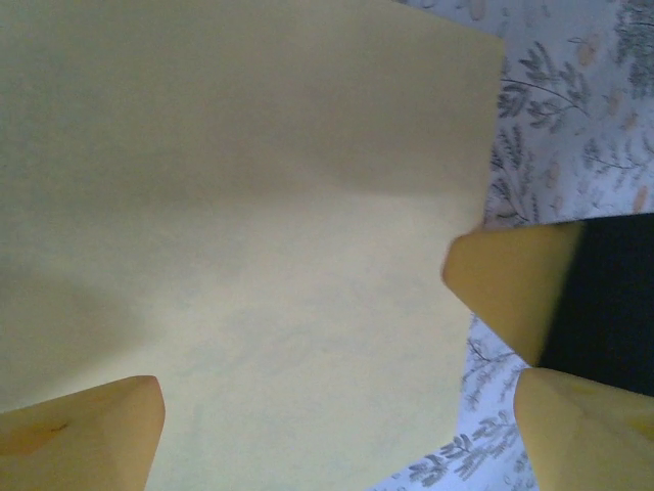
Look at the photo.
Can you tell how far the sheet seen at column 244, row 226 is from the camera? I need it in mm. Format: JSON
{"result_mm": 118}
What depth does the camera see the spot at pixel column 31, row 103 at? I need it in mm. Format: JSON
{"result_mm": 84}
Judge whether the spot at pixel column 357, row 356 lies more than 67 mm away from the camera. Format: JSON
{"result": true}
